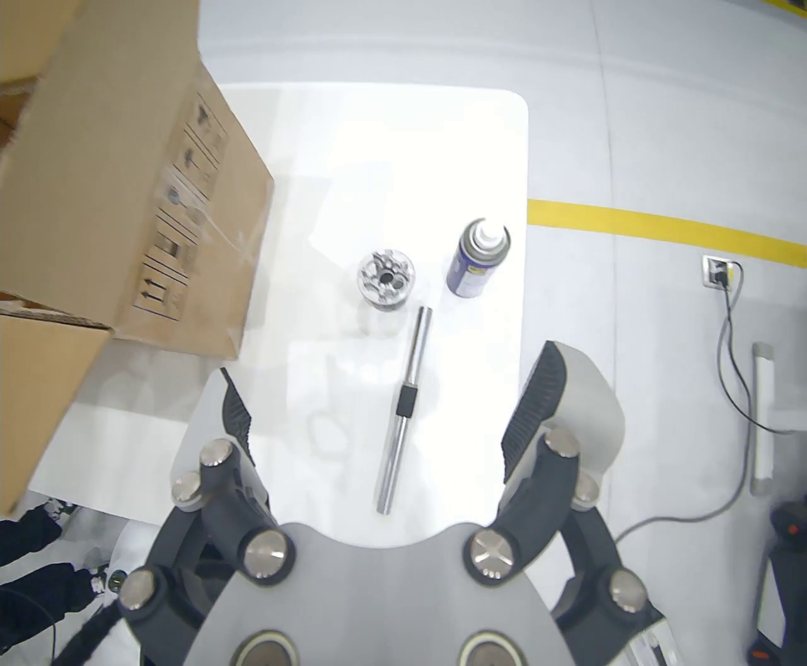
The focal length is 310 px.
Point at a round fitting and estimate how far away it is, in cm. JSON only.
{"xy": [384, 279], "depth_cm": 31.0}
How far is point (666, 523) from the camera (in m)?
0.824
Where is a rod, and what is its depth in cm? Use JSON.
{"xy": [416, 356], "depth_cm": 34.7}
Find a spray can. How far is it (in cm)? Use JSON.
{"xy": [473, 271], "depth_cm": 28.5}
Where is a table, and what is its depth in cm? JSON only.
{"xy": [391, 157], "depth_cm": 38.9}
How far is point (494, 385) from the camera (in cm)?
34.1
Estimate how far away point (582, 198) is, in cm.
104.1
